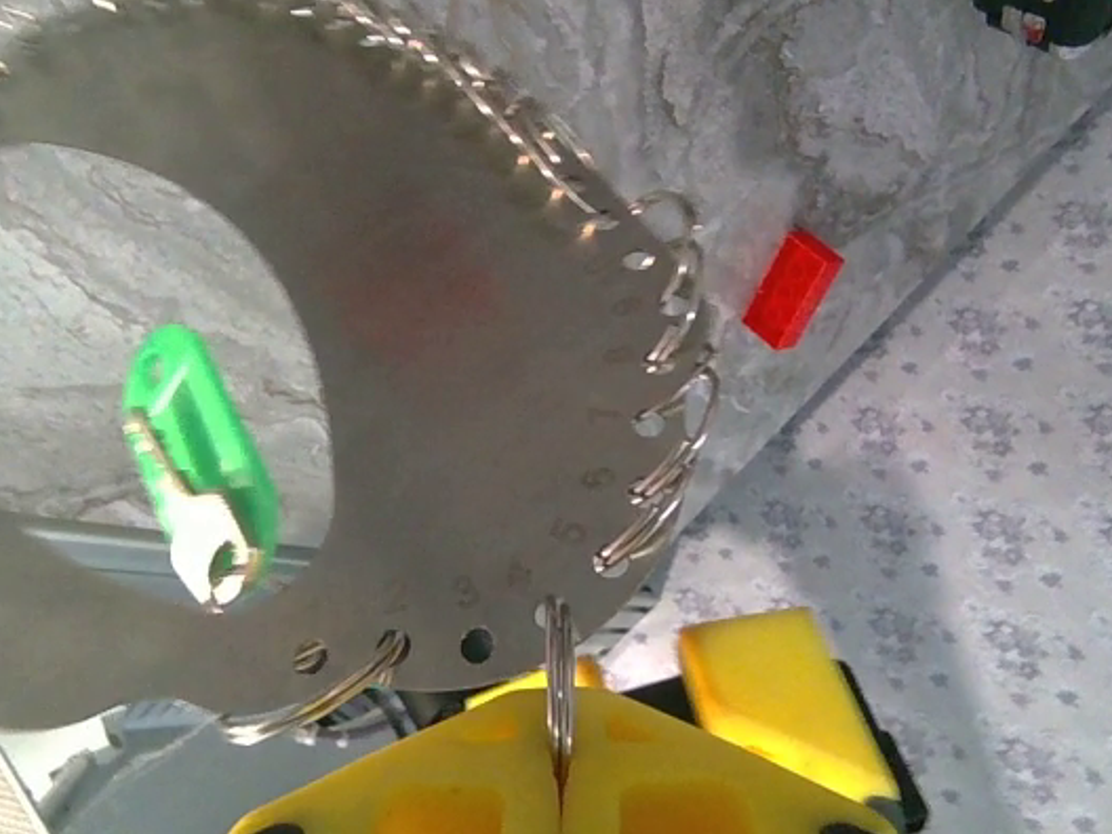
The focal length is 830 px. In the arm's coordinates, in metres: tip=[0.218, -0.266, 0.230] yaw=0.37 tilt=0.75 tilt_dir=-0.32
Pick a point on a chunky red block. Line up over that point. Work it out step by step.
Chunky red block: pixel (805, 268)
Where the gripper would land: (39, 10)
Gap right in the picture ≈ 0.316 m
Gap up in the picture ≈ -0.227 m
Picture right, in the arm's axes = (cos(yaw), sin(yaw)) = (cos(0.37), sin(0.37)) = (0.932, 0.362)
Picture up, in the arm's axes = (-sin(yaw), cos(yaw)) = (-0.362, 0.932)
Move = gap right · picture right + gap up · picture up = 0.316 · (0.932, 0.362) + (-0.227) · (-0.362, 0.932) = (0.377, -0.097) m
Target = tip + move = (0.218, -0.266) + (0.377, -0.097) = (0.595, -0.363) m
Length of the move = √(0.377² + (-0.097)²) = 0.389 m
Lined up to begin with (within 0.02 m)? 0.389 ≥ 0.02, so no
